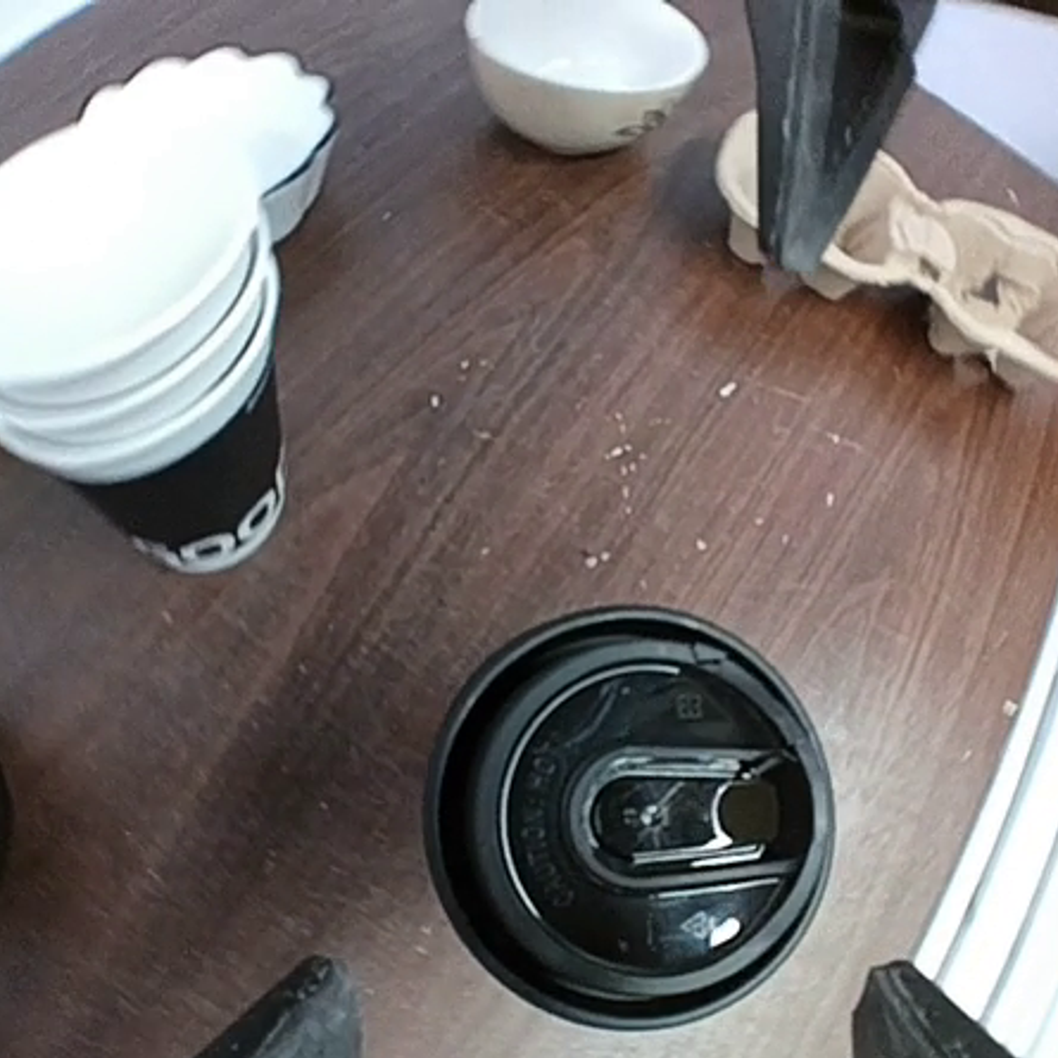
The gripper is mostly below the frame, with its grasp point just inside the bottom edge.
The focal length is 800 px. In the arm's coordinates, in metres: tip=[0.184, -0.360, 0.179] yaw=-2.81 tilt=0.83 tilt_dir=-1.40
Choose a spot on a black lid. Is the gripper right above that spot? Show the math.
Black lid: pixel (631, 797)
Spot straight below the gripper: (568, 977)
Gap right in the picture ≈ 0.011 m
Gap up in the picture ≈ 0.034 m
Picture right, in the arm's axes = (cos(yaw), sin(yaw)) = (cos(-2.81), sin(-2.81)) = (-0.946, -0.326)
Picture up, in the arm's axes = (-sin(yaw), cos(yaw)) = (0.326, -0.946)
Move = gap right · picture right + gap up · picture up = 0.011 · (-0.946, -0.326) + 0.034 · (0.326, -0.946) = (0.001, -0.036) m
Goal = tip + move = (0.184, -0.360) + (0.001, -0.036) = (0.185, -0.396) m
Length of the move = √(0.001² + (-0.036)²) = 0.036 m
Lined up (within 0.02 m)? 0.036 ≥ 0.02, so no
